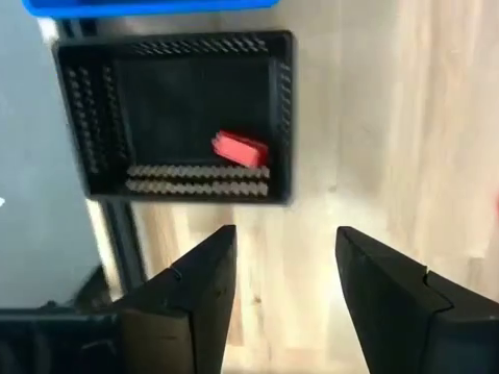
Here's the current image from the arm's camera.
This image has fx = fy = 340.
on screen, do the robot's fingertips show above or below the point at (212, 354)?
Above

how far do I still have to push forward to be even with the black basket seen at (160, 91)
17.7 centimetres

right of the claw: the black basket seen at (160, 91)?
No

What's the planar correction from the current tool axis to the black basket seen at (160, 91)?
8.8 centimetres to the left and 3.8 centimetres up

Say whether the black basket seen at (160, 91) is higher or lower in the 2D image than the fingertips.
Higher

